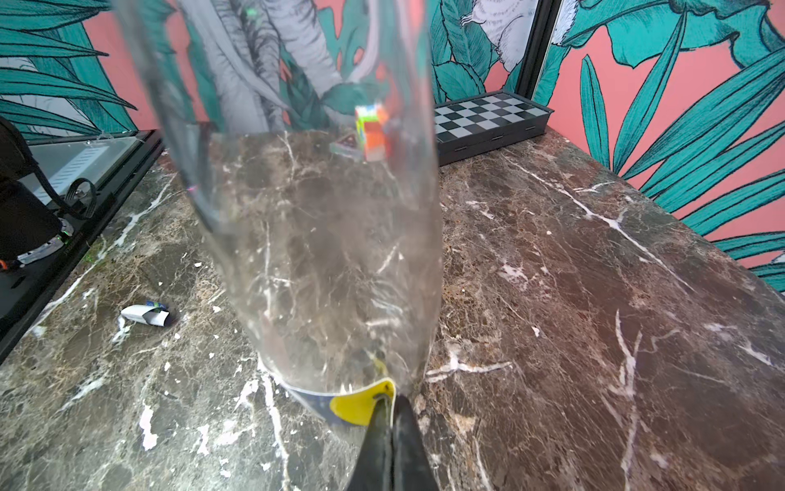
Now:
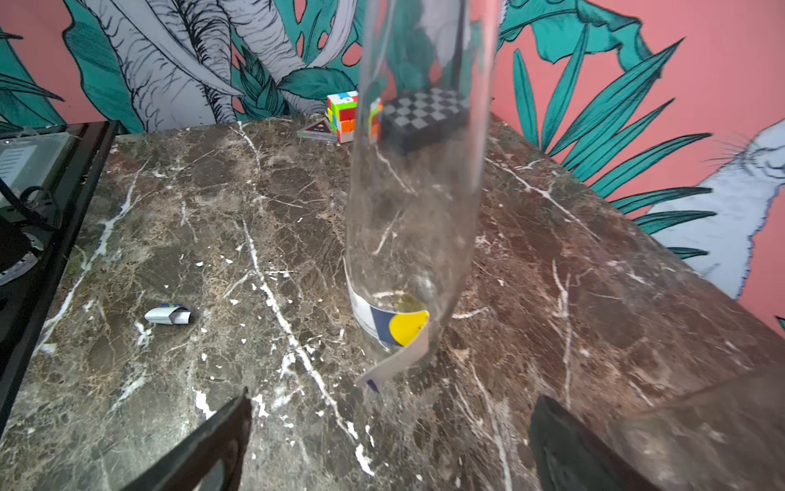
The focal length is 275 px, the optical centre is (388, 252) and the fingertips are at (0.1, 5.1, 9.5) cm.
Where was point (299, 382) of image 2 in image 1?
[253, 419]
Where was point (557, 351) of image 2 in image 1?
[612, 447]
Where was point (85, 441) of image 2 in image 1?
[25, 439]
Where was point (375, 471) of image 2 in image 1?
out of view
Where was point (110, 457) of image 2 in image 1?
[38, 464]
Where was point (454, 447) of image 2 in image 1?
out of view
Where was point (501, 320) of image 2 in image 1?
[528, 385]
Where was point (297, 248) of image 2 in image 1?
[303, 258]
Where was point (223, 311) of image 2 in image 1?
[202, 318]
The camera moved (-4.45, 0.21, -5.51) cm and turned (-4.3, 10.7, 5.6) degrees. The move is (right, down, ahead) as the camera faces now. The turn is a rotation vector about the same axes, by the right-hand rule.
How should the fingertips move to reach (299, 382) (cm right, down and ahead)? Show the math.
Match in image 1: (253, 419)
Lens distortion: small
With the camera's turn undone = (253, 419) rotated by (4.3, -10.7, -5.6) degrees = (209, 424)
Shift in x = 209 − 299 = -90 px
Pixels from centre = 209 − 388 = -179 px
Depth = (focal length × move right − pixels from centre × move ahead) ÷ shift = (275 × (-4.45) − (-179) × (-5.51)) ÷ (-90) = (-1223.75 − 986.29) ÷ (-90) = -2210.04 ÷ (-90) = 24.6 cm
Right of the camera ≈ -8.0 cm
Down from the camera ≈ 10.9 cm
From the fingertips = (right, down, depth) − fingertips = (-8.0, 10.9, 24.6) − (0.1, 5.1, 9.5) = (-8.1, 5.8, 15.1) cm
Is that point where the fingertips would close? no
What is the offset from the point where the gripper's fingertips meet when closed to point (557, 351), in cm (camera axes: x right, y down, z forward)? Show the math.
Match in image 1: (612, 447)
Lens distortion: small
With the camera's turn undone = (612, 447) rotated by (4.3, -10.7, -5.6) degrees = (544, 380)
Shift in y = 380 − 351 = 29 px
Pixels from centre = 380 − 252 = 128 px
Depth = (focal length × move down − pixels from centre × move ahead) ÷ shift = (275 × 0.21 − 128 × (-5.51)) ÷ 29 = (57.75 − (-705.28)) ÷ 29 = 763.03 ÷ 29 = 26.3 cm
Right of the camera ≈ 16.1 cm
Down from the camera ≈ 8.8 cm
From the fingertips = (right, down, depth) − fingertips = (16.1, 8.8, 26.3) − (0.1, 5.1, 9.5) = (16.0, 3.7, 16.8) cm
Is that point where the fingertips would close? no
